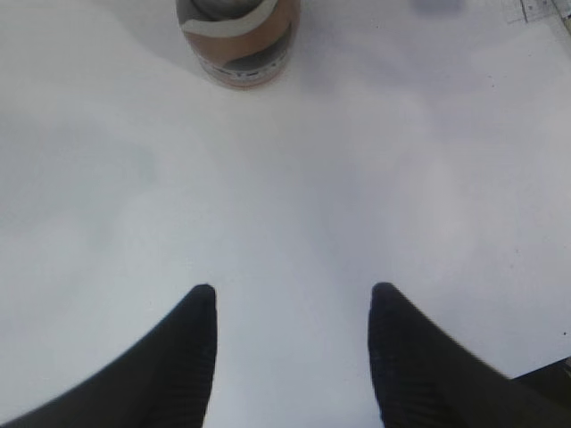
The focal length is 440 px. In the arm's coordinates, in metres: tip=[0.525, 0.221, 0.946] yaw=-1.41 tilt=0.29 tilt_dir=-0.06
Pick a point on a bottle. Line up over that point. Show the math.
Bottle: at (241, 39)
Going straight down, the gripper lands at: (274, 225)
Offset right in the image ~ -0.018 m
Offset up in the image ~ 0.094 m
Image right, in the arm's axes = (cos(yaw), sin(yaw)) = (cos(-1.41), sin(-1.41)) = (0.160, -0.987)
Image up, in the arm's axes = (-sin(yaw), cos(yaw)) = (0.987, 0.160)
Move = offset right * image right + offset up * image up = -0.018 * (0.160, -0.987) + 0.094 * (0.987, 0.160) = (0.090, 0.033) m
Goal = tip + move = (0.525, 0.221) + (0.090, 0.033) = (0.615, 0.254) m
Distance to move = sqrt(0.090**2 + 0.033**2) = 0.096 m
Lined up before the move (within 0.02 m)? 0.096 >= 0.02, so no
